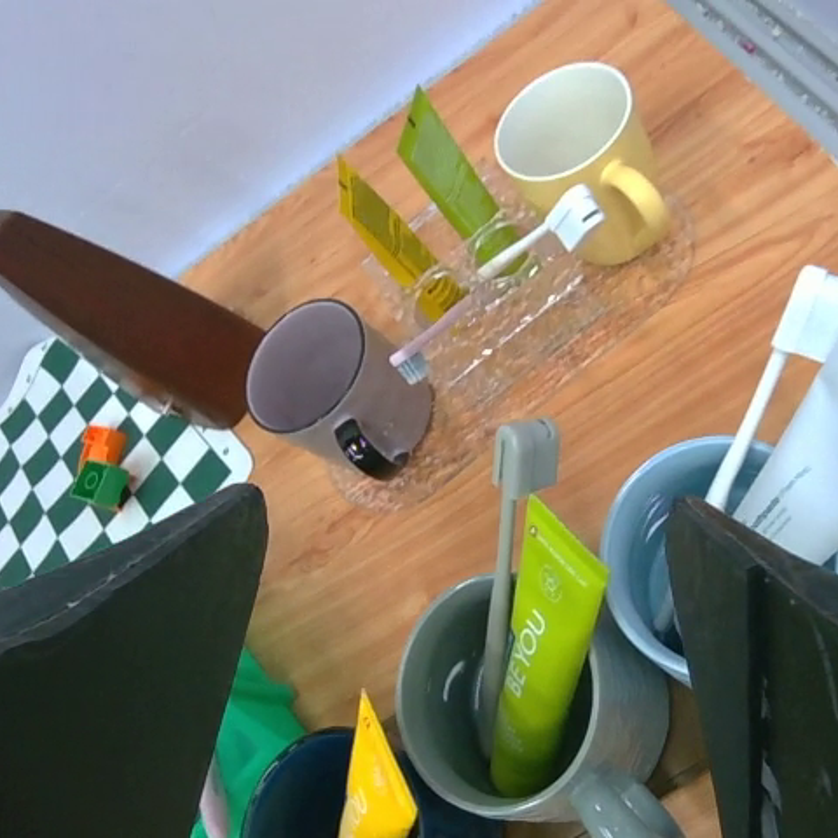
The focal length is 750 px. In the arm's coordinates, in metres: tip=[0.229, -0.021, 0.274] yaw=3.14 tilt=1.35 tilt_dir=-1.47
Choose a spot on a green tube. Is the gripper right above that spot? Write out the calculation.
Green tube: at (563, 575)
Going straight down, the gripper lands at: (713, 667)
Gap right in the image ≈ -0.024 m
Gap up in the image ≈ 0.016 m
Image right, in the arm's axes = (cos(yaw), sin(yaw)) = (cos(3.14), sin(3.14)) = (-1.000, 0.002)
Image up, in the arm's axes = (-sin(yaw), cos(yaw)) = (-0.002, -1.000)
Move = gap right * image right + gap up * image up = -0.024 * (-1.000, 0.002) + 0.016 * (-0.002, -1.000) = (0.024, -0.016) m
Target = tip + move = (0.229, -0.021) + (0.024, -0.016) = (0.253, -0.037) m
Distance to move = sqrt(0.024^2 + (-0.016)^2) = 0.029 m
Lined up (within 0.02 m)? 0.029 >= 0.02, so no
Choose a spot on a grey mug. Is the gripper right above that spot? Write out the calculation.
Grey mug: at (599, 795)
Going straight down, the gripper lands at: (713, 667)
Gap right in the image ≈ -0.029 m
Gap up in the image ≈ -0.054 m
Image right, in the arm's axes = (cos(yaw), sin(yaw)) = (cos(3.14), sin(3.14)) = (-1.000, 0.002)
Image up, in the arm's axes = (-sin(yaw), cos(yaw)) = (-0.002, -1.000)
Move = gap right * image right + gap up * image up = -0.029 * (-1.000, 0.002) + (-0.054) * (-0.002, -1.000) = (0.029, 0.054) m
Target = tip + move = (0.229, -0.021) + (0.029, 0.054) = (0.258, 0.033) m
Distance to move = sqrt(0.029^2 + 0.054^2) = 0.061 m
Lined up (within 0.02 m)? 0.061 >= 0.02, so no
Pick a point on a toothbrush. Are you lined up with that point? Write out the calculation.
Toothbrush: at (573, 217)
Going straight down, the gripper lands at: (713, 667)
Gap right in the image ≈ -0.017 m
Gap up in the image ≈ 0.189 m
Image right, in the arm's axes = (cos(yaw), sin(yaw)) = (cos(3.14), sin(3.14)) = (-1.000, 0.002)
Image up, in the arm's axes = (-sin(yaw), cos(yaw)) = (-0.002, -1.000)
Move = gap right * image right + gap up * image up = -0.017 * (-1.000, 0.002) + 0.189 * (-0.002, -1.000) = (0.017, -0.189) m
Target = tip + move = (0.229, -0.021) + (0.017, -0.189) = (0.246, -0.210) m
Distance to move = sqrt(0.017^2 + (-0.189)^2) = 0.190 m
Lined up (within 0.02 m)? 0.190 >= 0.02, so no
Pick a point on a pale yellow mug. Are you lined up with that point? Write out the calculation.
Pale yellow mug: at (568, 135)
Going straight down, the gripper lands at: (713, 667)
Gap right in the image ≈ -0.032 m
Gap up in the image ≈ 0.296 m
Image right, in the arm's axes = (cos(yaw), sin(yaw)) = (cos(3.14), sin(3.14)) = (-1.000, 0.002)
Image up, in the arm's axes = (-sin(yaw), cos(yaw)) = (-0.002, -1.000)
Move = gap right * image right + gap up * image up = -0.032 * (-1.000, 0.002) + 0.296 * (-0.002, -1.000) = (0.031, -0.296) m
Target = tip + move = (0.229, -0.021) + (0.031, -0.296) = (0.260, -0.317) m
Distance to move = sqrt(0.031^2 + (-0.296)^2) = 0.298 m
Lined up (within 0.02 m)? 0.298 >= 0.02, so no
